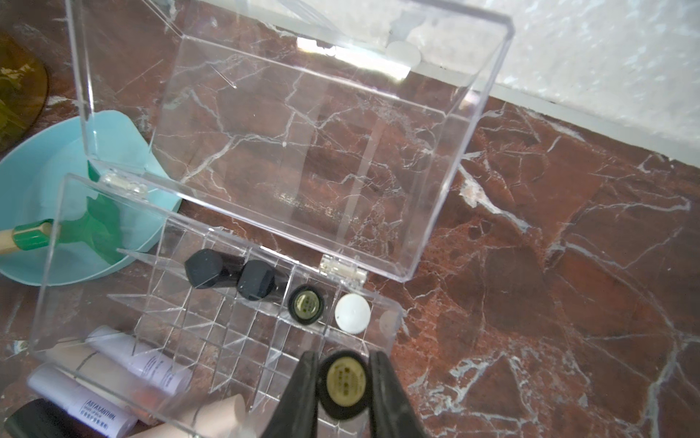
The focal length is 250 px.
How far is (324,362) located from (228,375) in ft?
0.479

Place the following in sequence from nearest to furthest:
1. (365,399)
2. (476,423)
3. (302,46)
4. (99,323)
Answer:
(365,399), (476,423), (99,323), (302,46)

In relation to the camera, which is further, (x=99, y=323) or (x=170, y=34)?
(x=170, y=34)

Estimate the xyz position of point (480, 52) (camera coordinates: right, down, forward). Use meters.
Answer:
(0.146, -0.164, 0.258)

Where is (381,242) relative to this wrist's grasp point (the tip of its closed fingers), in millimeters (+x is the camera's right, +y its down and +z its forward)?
(34, -33, 118)

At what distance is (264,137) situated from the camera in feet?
0.792

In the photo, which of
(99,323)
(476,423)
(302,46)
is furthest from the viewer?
(302,46)

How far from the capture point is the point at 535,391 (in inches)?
7.21

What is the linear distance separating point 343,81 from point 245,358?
25.5 centimetres

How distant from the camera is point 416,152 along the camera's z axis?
0.234m

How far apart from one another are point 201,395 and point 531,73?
0.409 m

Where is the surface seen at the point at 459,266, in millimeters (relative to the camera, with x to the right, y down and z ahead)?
(100, 36, 207)

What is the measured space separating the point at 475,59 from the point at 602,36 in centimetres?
9.7

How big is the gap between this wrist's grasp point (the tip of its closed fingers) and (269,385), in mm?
124

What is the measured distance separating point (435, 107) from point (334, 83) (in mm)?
105

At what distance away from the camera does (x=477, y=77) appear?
0.260 m

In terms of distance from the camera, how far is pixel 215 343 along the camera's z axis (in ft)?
0.634

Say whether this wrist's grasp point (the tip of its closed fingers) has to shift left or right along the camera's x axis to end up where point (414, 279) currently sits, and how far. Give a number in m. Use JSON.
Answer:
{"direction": "right", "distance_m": 0.060}

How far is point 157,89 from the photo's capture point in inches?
10.19

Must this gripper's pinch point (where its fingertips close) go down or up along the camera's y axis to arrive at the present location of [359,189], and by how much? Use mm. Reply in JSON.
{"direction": "up", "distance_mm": 77}

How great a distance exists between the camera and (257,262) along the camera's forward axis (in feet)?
0.439

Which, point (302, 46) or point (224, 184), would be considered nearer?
point (224, 184)

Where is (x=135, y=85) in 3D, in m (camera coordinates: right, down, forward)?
(-0.219, -0.134, 0.261)

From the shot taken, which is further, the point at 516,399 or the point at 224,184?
the point at 224,184

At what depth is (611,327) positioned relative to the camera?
0.193 meters

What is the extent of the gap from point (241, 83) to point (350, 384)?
0.277 meters

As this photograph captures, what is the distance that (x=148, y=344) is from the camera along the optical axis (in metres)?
0.190
